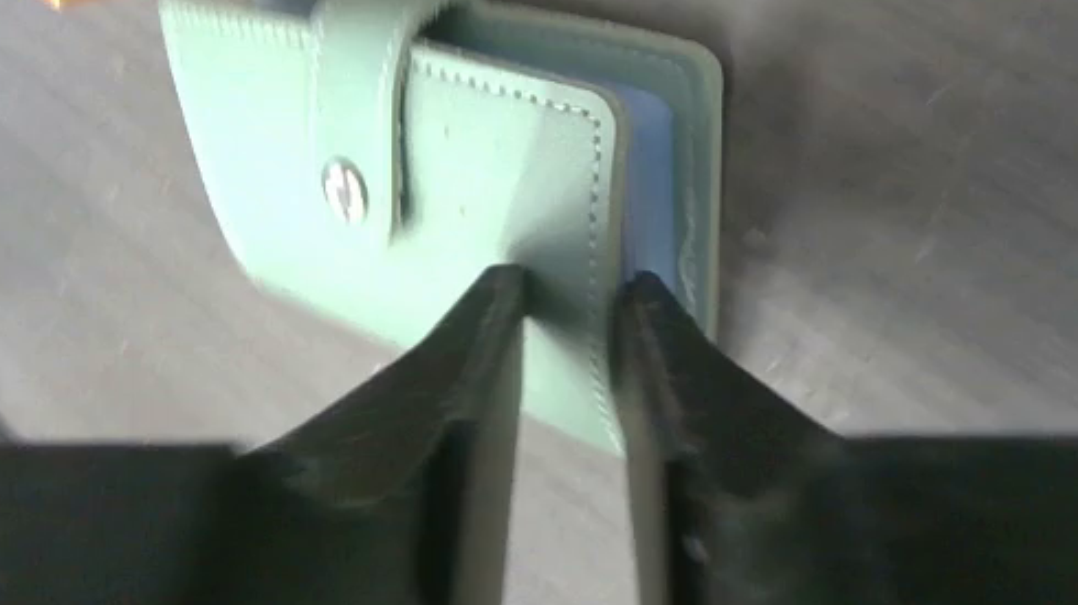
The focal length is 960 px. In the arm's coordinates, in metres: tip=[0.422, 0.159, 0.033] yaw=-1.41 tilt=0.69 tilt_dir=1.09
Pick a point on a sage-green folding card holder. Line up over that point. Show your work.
Sage-green folding card holder: pixel (408, 159)
Where the gripper would land: (634, 230)
Error right in the picture ≈ -0.027 m
Error up in the picture ≈ 0.017 m
Picture right, in the arm's axes = (cos(yaw), sin(yaw)) = (cos(-1.41), sin(-1.41)) = (0.160, -0.987)
Picture up, in the arm's axes = (-sin(yaw), cos(yaw)) = (0.987, 0.160)
Move = error right · picture right + error up · picture up = -0.027 · (0.160, -0.987) + 0.017 · (0.987, 0.160) = (0.012, 0.029) m
New position = tip + move = (0.422, 0.159) + (0.012, 0.029) = (0.434, 0.188) m
Length of the move = √(0.012² + 0.029²) = 0.031 m
Lined up to begin with (within 0.02 m)? 0.031 ≥ 0.02, so no
